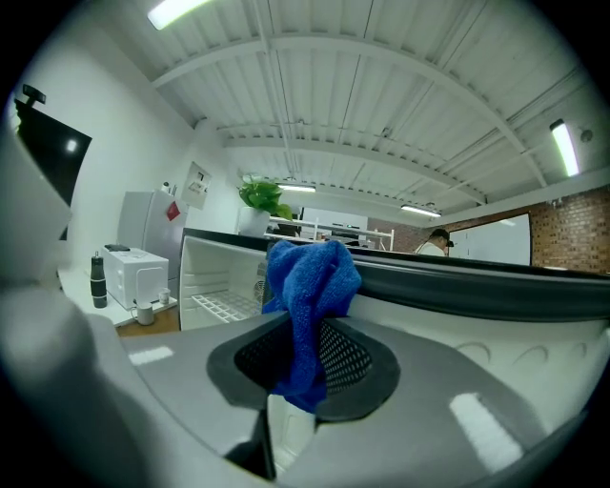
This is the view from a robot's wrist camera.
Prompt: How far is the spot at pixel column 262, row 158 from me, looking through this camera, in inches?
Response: about 104.9 inches

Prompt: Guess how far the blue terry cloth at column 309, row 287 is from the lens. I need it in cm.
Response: about 9.0 centimetres

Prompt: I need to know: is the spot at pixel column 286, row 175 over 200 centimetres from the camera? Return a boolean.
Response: true

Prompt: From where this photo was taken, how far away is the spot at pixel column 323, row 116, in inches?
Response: about 60.2 inches

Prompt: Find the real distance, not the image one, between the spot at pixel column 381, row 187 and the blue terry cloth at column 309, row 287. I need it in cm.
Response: about 373.7 centimetres

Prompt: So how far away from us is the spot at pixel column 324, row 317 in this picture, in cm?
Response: about 9.1 centimetres

